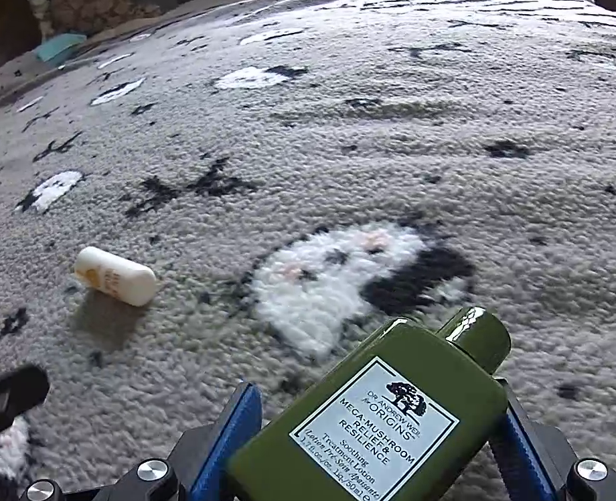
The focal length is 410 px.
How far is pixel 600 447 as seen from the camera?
0.317ft

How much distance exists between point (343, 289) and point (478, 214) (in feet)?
0.254

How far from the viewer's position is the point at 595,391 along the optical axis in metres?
0.111

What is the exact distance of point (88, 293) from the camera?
0.681 feet

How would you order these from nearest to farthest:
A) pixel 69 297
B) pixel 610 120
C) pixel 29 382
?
pixel 29 382
pixel 69 297
pixel 610 120

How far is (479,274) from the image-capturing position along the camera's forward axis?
0.533 ft

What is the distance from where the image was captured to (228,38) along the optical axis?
0.581 metres

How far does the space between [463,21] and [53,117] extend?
612 mm

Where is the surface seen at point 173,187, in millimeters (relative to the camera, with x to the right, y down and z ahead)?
(-90, -42, 265)

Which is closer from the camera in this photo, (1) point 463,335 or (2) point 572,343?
(1) point 463,335

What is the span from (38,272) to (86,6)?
154.3cm

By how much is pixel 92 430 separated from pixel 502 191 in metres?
0.224

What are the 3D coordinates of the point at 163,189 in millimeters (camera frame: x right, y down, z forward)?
(-98, -42, 266)

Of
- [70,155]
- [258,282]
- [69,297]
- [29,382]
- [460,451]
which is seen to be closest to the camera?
[460,451]

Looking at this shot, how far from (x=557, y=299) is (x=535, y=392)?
4.6 centimetres

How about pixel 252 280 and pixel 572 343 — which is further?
pixel 252 280

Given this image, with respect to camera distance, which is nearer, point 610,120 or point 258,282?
point 258,282

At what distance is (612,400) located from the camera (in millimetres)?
107

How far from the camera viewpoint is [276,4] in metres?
0.703

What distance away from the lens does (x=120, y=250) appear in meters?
0.228

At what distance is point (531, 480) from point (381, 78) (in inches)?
13.34

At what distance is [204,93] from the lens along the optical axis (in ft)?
1.290

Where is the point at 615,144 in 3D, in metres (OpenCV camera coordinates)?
(0.203, -0.078, 0.216)
